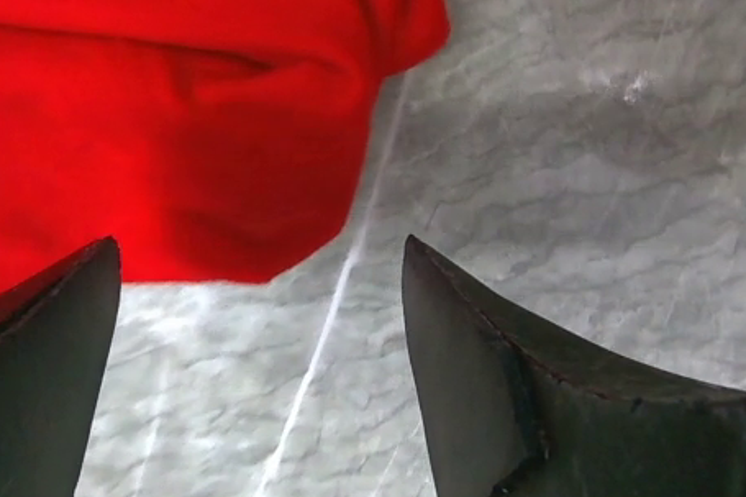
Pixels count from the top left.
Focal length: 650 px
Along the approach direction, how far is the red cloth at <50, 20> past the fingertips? 5.7 cm.
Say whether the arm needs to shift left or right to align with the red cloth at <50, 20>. Left.
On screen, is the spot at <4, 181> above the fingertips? Yes.
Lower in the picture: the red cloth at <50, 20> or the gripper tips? The gripper tips.
